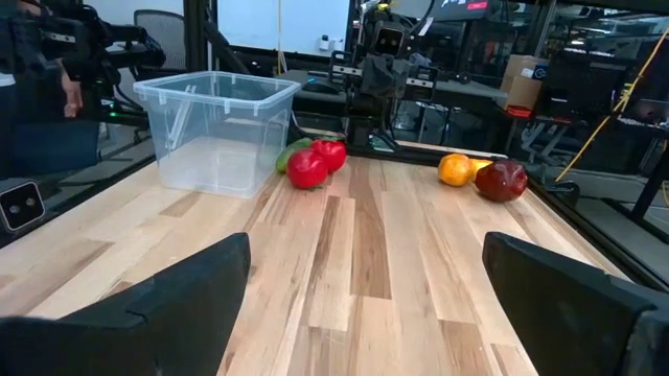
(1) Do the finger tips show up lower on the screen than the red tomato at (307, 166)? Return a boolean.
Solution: True.
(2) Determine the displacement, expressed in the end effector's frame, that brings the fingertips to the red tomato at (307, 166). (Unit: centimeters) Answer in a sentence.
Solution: Move the gripper 6.4 cm to the left, 10.0 cm down and 42.1 cm forward.
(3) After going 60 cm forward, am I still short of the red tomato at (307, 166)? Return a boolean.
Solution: false
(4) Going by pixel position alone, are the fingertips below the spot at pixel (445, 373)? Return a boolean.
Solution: False.
